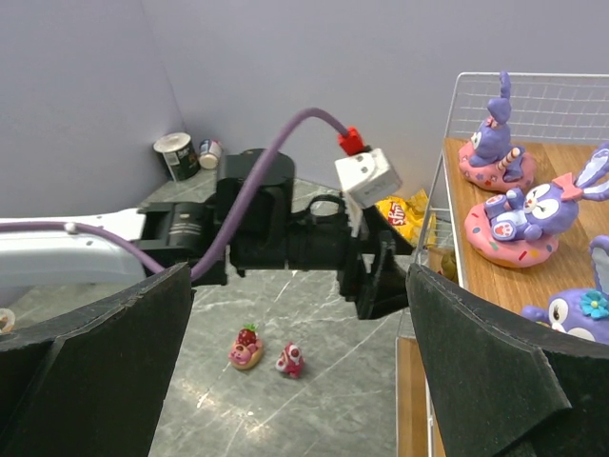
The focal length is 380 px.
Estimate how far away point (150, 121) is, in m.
1.009
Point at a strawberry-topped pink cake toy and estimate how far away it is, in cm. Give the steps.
Location: (245, 351)
Edges: (237, 369), (255, 334)
Span in pixels = √((255 - 237)² + (369 - 334)²) = 39 px
Actual span ≈ 6.5 cm
Depth = focal length × actual span / span in pixels = 380 × 6.5 / 39 = 63.3 cm
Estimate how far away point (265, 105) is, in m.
0.932
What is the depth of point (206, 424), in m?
0.594
